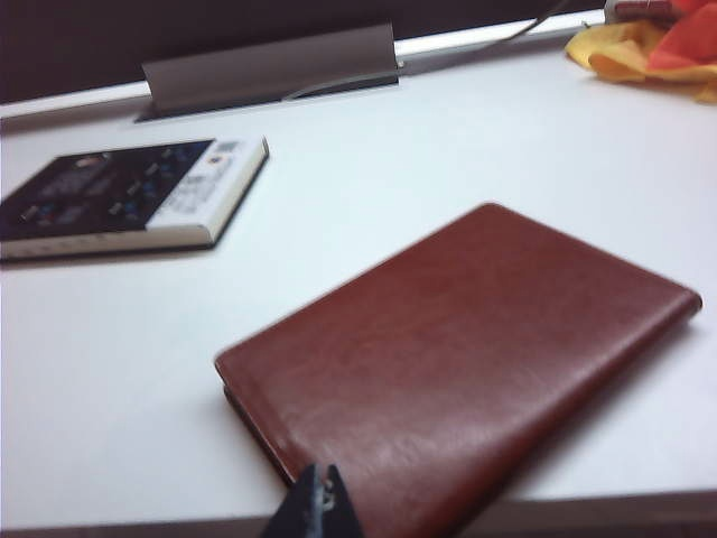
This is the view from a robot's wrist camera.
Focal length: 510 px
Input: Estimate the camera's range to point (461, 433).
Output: 218 mm.
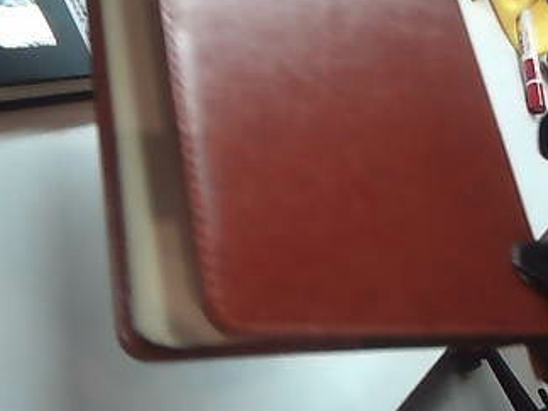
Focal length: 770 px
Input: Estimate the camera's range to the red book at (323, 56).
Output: 241 mm.
